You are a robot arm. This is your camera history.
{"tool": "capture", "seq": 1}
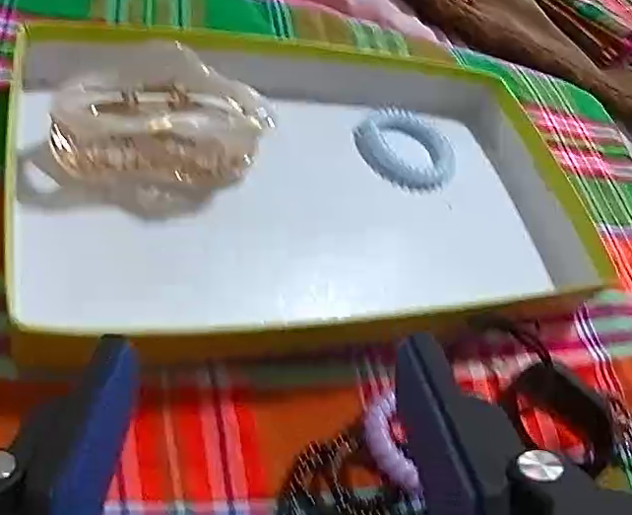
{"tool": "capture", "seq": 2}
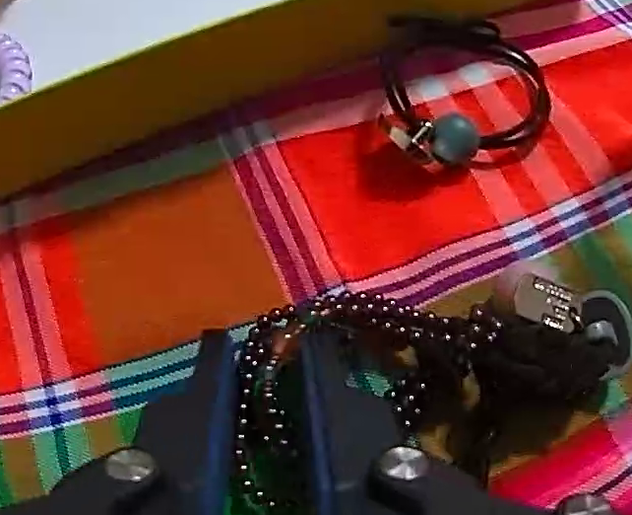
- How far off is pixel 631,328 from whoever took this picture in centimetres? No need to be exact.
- 13 centimeters.
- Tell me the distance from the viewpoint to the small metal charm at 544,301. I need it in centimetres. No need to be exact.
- 12 centimeters.
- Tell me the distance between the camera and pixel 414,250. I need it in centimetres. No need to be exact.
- 14 centimeters.
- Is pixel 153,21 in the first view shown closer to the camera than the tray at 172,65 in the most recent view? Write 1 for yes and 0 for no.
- 0
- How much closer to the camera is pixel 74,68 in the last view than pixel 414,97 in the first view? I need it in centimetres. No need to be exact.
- 18 centimeters.
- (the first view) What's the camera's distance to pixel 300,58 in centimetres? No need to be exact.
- 30 centimeters.
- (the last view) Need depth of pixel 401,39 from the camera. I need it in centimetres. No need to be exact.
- 16 centimeters.
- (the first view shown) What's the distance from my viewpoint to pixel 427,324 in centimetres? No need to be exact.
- 24 centimeters.
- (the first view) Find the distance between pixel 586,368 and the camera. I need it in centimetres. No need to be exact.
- 29 centimeters.
